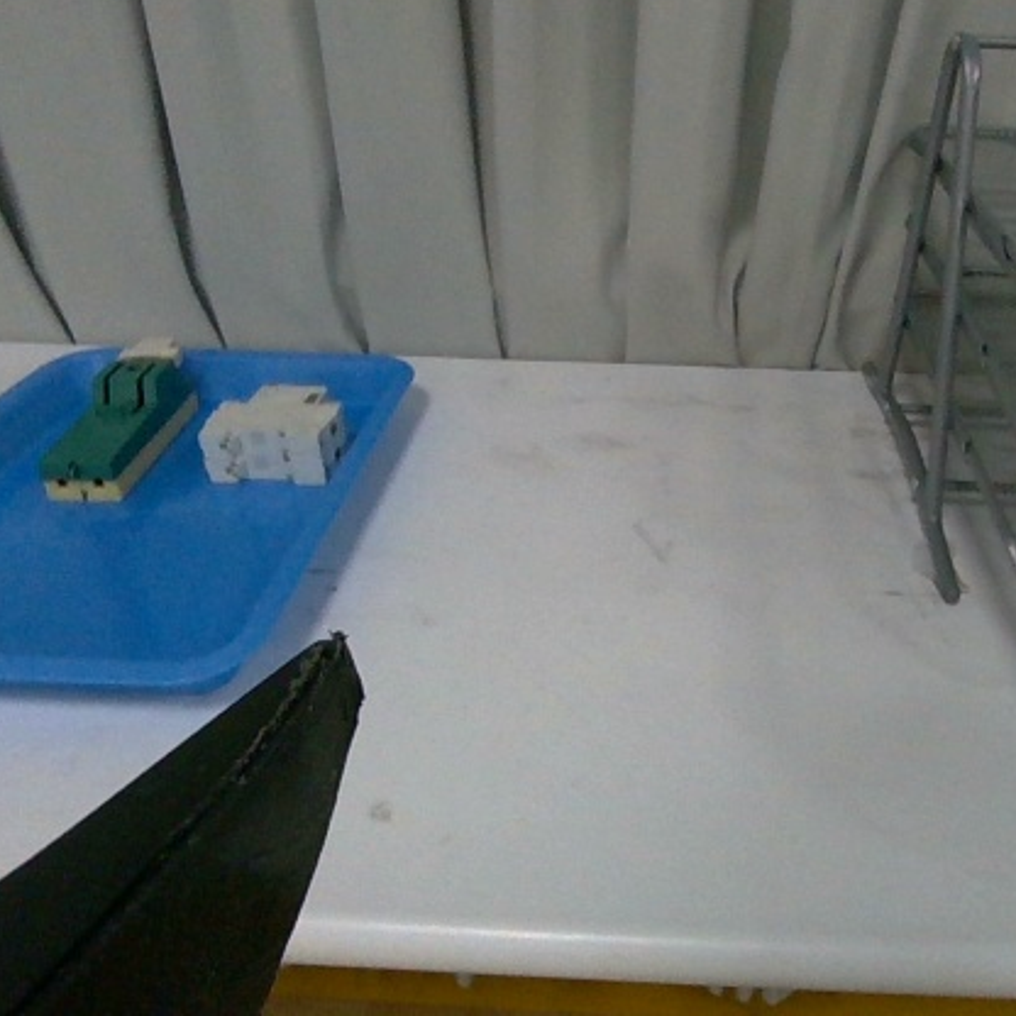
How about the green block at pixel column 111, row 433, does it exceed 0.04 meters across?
yes
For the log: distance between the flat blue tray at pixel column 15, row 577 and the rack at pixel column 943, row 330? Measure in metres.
Approximately 0.524 meters.
